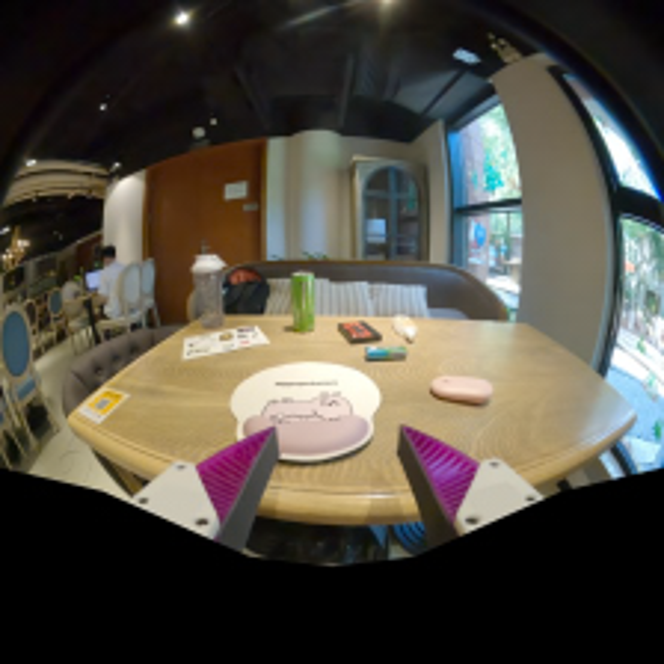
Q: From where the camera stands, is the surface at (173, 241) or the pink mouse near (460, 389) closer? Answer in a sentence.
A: Of the two, the surface at (173, 241) and the pink mouse near (460, 389), the one nearest the camera is the pink mouse near (460, 389).
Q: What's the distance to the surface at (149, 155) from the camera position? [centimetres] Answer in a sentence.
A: Measured from the camera, the surface at (149, 155) is 225.9 cm away.
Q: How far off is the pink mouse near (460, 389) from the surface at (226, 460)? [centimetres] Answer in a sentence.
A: The estimated distance from the pink mouse near (460, 389) to the surface at (226, 460) is 36.1 cm.
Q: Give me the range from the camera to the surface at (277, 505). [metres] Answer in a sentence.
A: The camera is separated from the surface at (277, 505) by 0.207 m.
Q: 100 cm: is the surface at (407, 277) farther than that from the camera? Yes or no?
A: Yes
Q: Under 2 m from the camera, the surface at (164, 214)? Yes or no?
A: No
